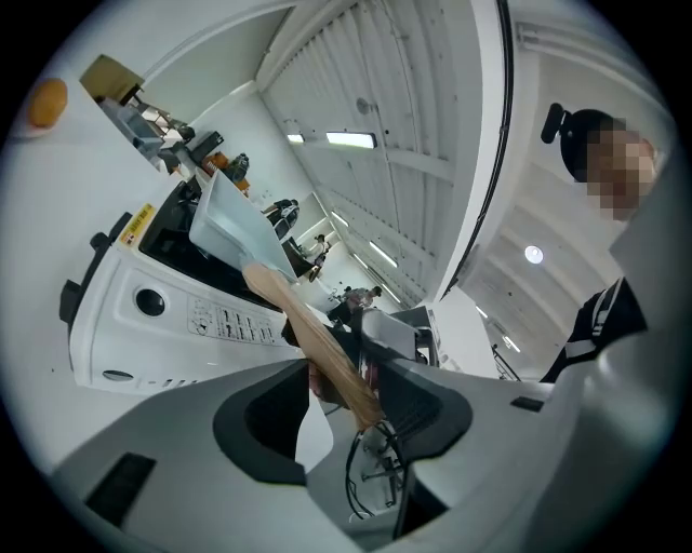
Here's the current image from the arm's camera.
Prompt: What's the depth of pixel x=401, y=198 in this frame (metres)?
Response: 2.61

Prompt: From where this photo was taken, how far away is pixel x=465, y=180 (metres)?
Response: 1.17

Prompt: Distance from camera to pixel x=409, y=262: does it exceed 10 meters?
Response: No.

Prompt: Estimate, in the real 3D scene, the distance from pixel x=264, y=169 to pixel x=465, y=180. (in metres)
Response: 5.75

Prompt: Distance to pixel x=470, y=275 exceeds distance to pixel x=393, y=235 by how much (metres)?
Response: 1.96

